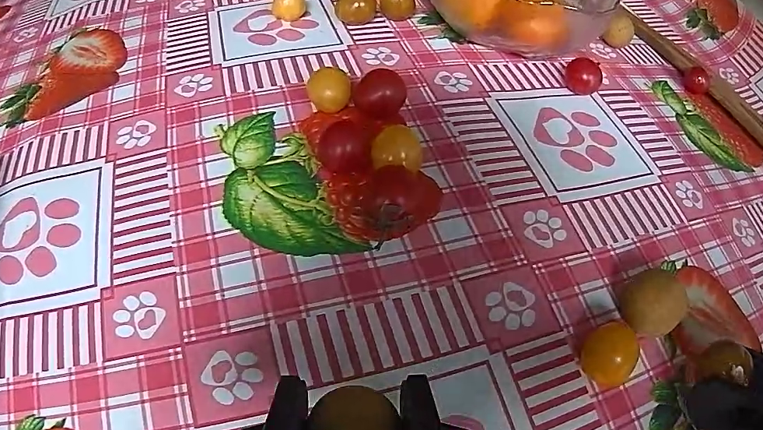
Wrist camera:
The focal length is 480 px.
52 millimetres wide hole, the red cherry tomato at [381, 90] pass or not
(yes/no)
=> Yes.
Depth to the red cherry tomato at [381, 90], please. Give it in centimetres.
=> Around 19.7 centimetres.
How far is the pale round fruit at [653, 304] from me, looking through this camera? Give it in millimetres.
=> Around 147 millimetres.
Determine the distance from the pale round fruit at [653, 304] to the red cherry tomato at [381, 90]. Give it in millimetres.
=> Around 140 millimetres.
